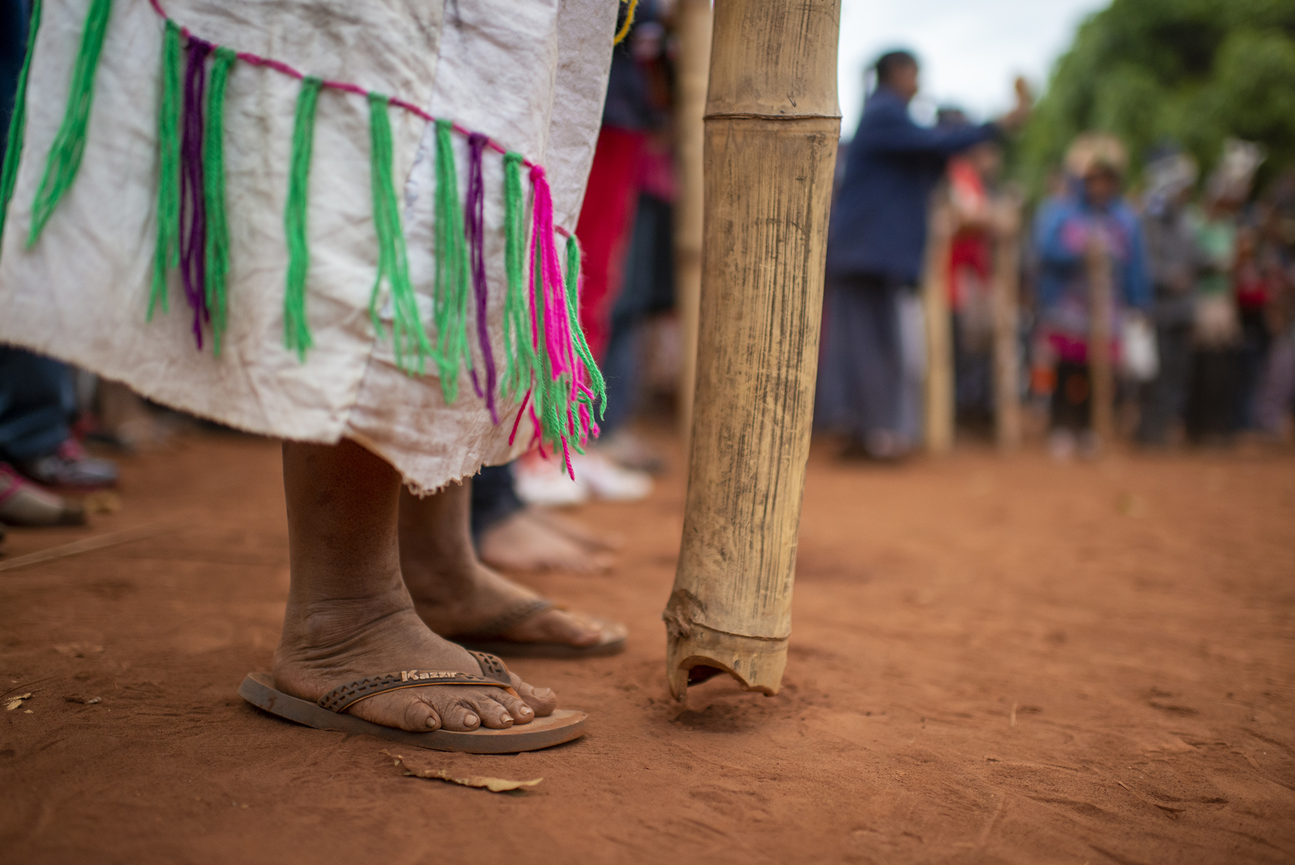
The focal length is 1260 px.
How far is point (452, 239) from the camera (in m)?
0.779
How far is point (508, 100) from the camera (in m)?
0.801
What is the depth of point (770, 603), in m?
0.898
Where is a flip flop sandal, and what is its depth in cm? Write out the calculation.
Pixel: (417, 678)
Endpoints: (238, 693), (583, 727)
Size in the image = √((583 − 238)² + (727 − 693)²) = 347 px
Actual size ≈ 24.0 cm
Depth = focal length × actual size ÷ size in the image = 1260 × 24.0 ÷ 347 = 87.1 cm
